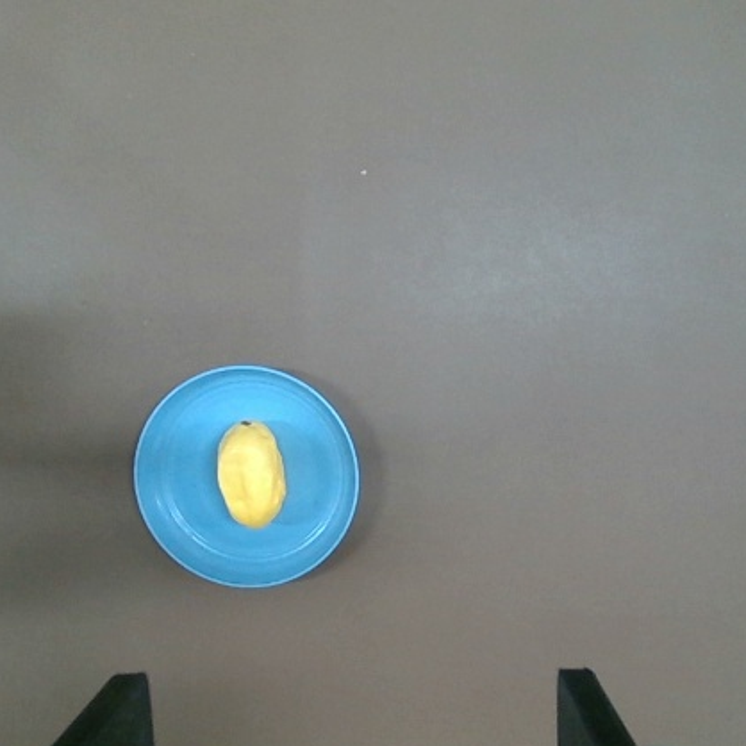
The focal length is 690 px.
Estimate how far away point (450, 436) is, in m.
0.615
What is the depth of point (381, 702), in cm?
65.1
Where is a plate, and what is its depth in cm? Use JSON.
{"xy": [188, 518], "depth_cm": 62.0}
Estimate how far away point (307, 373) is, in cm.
60.9
